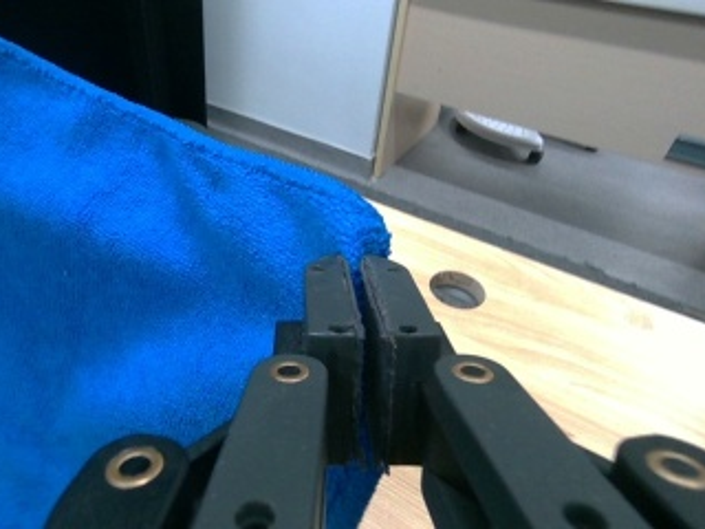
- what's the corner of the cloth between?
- the two black gripper fingers
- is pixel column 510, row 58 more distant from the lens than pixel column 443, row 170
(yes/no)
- No.
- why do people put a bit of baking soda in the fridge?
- it helps soak up bad smells.
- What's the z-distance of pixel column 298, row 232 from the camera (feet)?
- 0.5 feet.
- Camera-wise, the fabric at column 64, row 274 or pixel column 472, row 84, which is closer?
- The fabric at column 64, row 274.
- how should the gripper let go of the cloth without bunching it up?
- lower the cloth until it's lying flat, then open the fingers slowly.
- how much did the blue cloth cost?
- the photo can't tell me what the cloth cost.
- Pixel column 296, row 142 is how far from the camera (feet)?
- 5.8 feet.
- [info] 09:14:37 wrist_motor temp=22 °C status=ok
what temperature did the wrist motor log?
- the wrist motor logged 22 °c.
